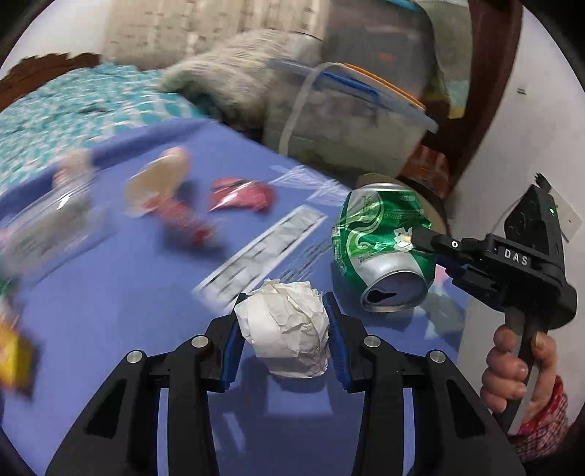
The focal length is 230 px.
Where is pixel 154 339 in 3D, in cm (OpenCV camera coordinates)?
(-9.6, 6.7, 13.1)

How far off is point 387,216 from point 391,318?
0.327 feet

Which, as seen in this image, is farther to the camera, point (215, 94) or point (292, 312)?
point (215, 94)

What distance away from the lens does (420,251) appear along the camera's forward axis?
154 mm

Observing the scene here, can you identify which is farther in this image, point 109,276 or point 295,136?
point 295,136

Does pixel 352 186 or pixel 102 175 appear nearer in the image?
pixel 102 175

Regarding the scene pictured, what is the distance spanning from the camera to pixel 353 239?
0.534 ft

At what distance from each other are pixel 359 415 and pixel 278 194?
263 mm

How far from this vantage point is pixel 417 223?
0.528 ft

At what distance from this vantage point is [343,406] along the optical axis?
129 millimetres

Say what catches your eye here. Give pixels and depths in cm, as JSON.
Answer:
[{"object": "blue tablecloth", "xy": [121, 315], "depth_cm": 13.5}]

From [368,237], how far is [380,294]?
4.5cm

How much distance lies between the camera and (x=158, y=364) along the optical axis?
65mm

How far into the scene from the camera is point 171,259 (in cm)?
18.5

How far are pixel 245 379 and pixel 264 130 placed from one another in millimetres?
649

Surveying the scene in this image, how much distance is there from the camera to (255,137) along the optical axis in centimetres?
64.6

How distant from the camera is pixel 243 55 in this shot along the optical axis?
489 mm

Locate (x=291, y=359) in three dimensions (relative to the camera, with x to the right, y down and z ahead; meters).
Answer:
(0.002, 0.048, 0.087)
